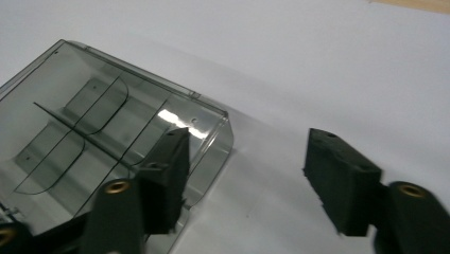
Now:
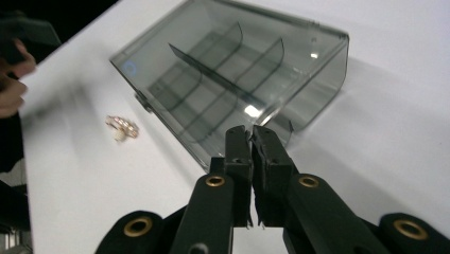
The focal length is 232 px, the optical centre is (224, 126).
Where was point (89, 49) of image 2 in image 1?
out of view
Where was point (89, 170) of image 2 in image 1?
out of view
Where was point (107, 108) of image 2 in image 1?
out of view
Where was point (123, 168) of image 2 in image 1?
out of view
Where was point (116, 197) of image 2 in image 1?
out of view
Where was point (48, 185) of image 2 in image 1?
out of view
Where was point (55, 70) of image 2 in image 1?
out of view
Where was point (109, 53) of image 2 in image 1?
out of view
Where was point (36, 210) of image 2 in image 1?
out of view
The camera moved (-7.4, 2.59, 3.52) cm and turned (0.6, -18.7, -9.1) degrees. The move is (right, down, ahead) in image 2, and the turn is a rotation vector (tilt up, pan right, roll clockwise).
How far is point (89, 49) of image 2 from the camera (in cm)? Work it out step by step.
In image 1: out of view, so can't triangulate
Depth by eye ≈ 42.3 cm
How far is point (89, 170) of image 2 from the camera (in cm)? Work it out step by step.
In image 1: out of view, so can't triangulate
Depth by eye ≈ 24.5 cm
